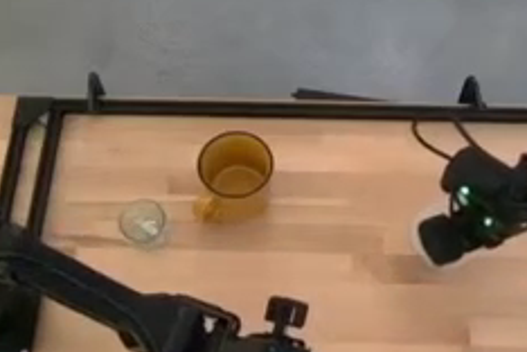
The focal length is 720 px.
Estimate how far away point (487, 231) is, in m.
0.92
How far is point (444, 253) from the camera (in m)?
0.93
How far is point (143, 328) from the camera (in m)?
0.72
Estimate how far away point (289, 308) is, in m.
0.87
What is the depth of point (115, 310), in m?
0.71
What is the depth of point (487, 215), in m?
0.91
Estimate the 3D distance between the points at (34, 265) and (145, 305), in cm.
11.5
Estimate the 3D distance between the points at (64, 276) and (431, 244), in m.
0.47
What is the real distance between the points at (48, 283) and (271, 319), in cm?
29.3
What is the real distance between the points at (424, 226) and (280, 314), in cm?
22.3
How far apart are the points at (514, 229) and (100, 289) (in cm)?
49.5
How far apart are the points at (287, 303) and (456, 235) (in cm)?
24.3
